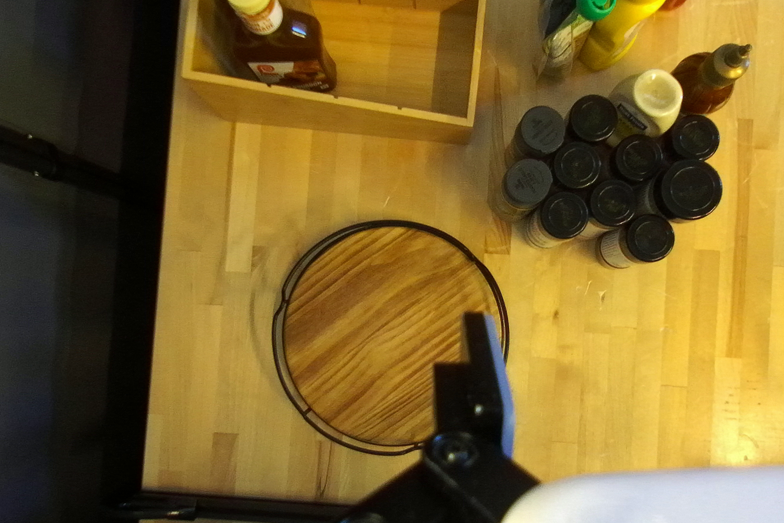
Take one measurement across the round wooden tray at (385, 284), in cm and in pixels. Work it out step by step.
Actual span: about 24.4 cm
Opposite edges: (302, 413), (462, 245)
Apparent span = sqrt((462 - 302)^2 + (413 - 245)^2) = 232 px
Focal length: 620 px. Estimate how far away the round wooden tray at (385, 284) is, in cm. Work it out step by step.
Depth = focal length * actual span / apparent span = 620 * 24.4 / 232 = 65.2 cm
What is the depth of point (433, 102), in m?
0.67
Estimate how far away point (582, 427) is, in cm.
66.6
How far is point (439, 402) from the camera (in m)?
0.13
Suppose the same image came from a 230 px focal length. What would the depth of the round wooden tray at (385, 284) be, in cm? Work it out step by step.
Depth = focal length * actual span / apparent span = 230 * 24.4 / 232 = 24.2 cm
